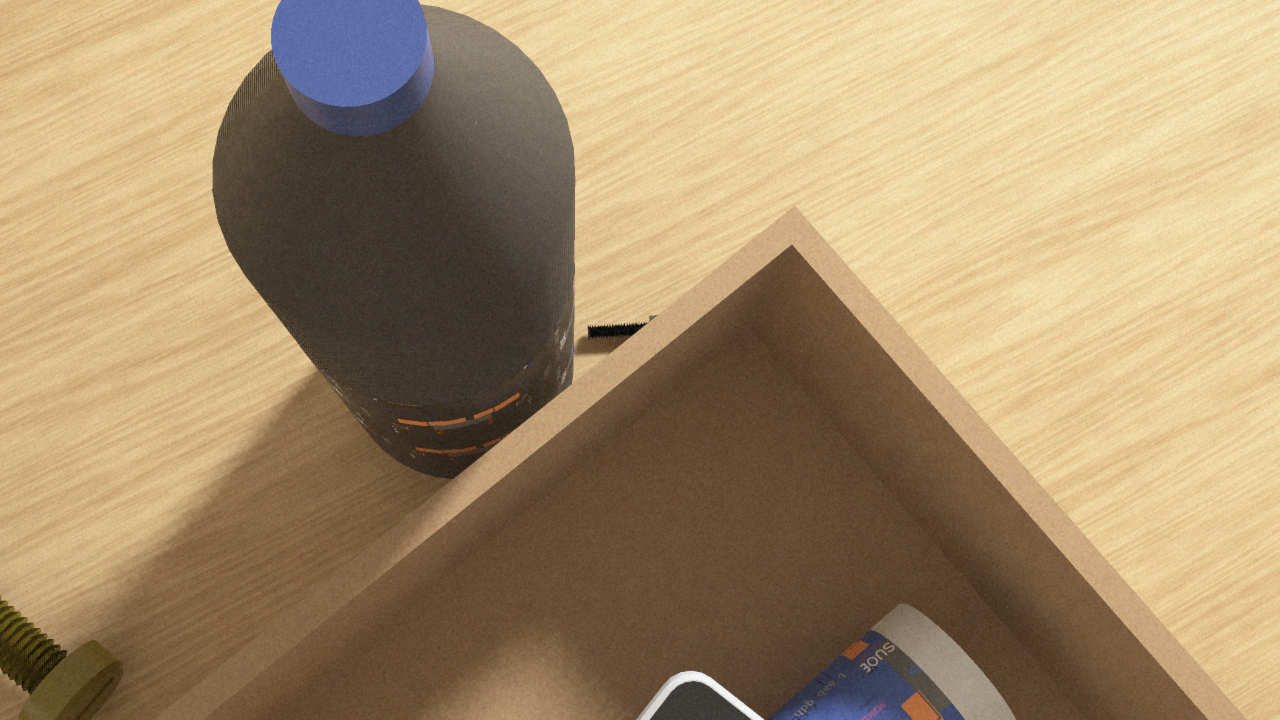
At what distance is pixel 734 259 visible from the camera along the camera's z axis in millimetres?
488

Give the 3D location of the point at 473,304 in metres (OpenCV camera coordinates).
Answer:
(-0.039, -0.013, 0.359)

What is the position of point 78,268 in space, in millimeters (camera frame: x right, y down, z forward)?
(-221, -36, 600)

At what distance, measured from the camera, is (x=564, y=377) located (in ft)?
1.753

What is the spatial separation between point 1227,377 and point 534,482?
286 mm

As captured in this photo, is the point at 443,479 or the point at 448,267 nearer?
the point at 448,267

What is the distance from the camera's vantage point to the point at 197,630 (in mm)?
573

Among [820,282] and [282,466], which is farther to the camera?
[282,466]

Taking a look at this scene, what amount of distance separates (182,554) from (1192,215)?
0.424 metres

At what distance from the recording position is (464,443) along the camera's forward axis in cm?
50.9

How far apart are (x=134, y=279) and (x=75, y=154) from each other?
5.8cm

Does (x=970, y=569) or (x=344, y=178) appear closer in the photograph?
(x=344, y=178)

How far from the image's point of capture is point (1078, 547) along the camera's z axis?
1.552 ft

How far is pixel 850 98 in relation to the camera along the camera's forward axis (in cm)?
63.0

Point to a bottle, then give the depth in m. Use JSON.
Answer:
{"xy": [407, 219], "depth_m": 0.332}

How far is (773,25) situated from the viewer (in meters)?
0.635

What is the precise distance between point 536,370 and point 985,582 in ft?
0.681

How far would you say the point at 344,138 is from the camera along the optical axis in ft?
1.013
